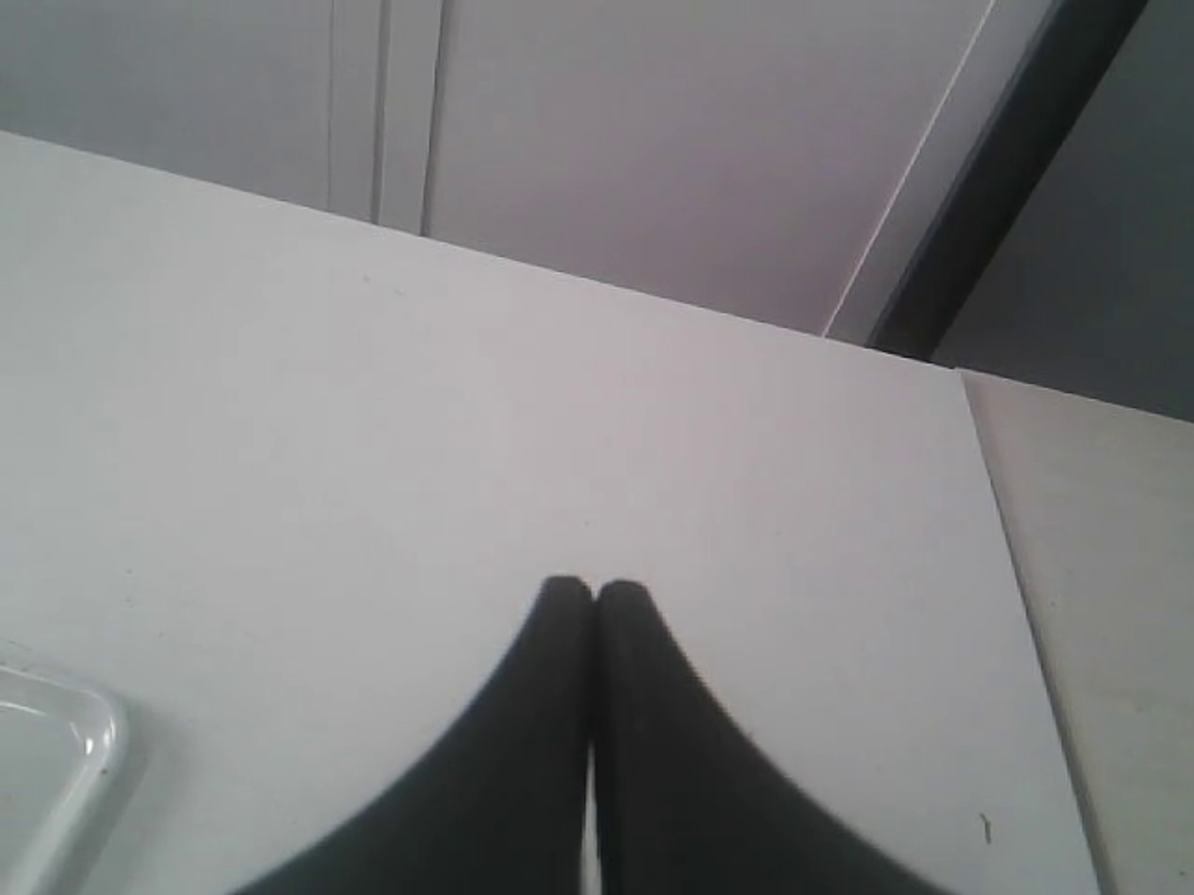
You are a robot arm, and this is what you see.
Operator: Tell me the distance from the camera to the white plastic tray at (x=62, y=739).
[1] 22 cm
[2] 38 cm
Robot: [2]
